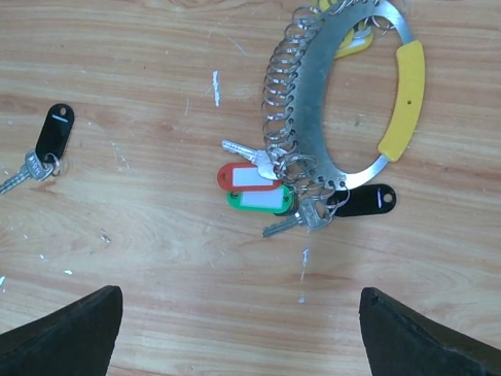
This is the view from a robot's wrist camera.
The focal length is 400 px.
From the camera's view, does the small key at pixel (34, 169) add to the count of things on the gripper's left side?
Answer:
Yes.
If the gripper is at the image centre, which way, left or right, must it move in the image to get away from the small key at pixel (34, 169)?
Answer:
Right.
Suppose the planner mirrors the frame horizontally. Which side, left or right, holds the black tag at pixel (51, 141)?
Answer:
Right.
